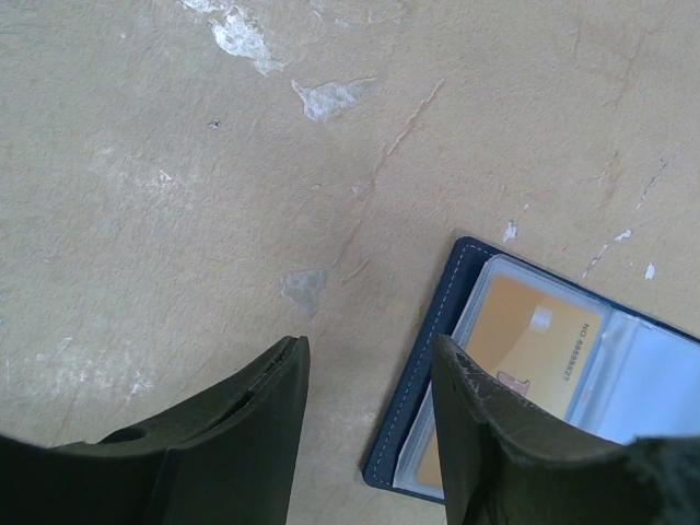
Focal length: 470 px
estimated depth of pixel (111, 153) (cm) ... 16.4
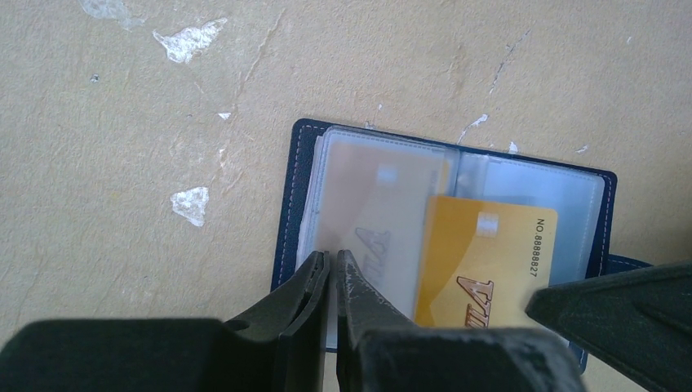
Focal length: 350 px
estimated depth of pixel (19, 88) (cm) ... 14.4
